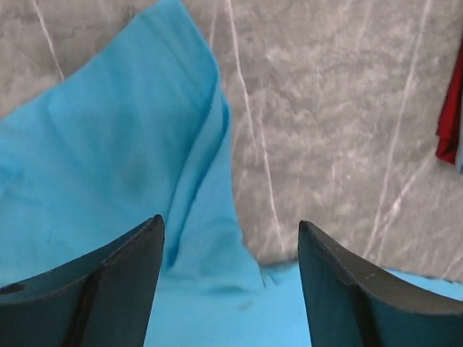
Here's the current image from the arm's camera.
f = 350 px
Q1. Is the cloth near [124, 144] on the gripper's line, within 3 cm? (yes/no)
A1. No

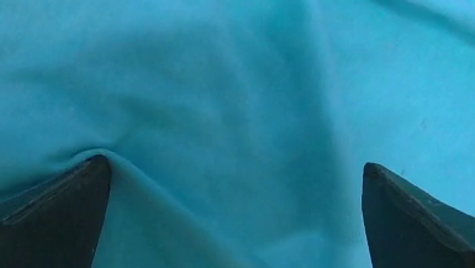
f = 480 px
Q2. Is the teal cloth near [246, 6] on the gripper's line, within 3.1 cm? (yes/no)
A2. Yes

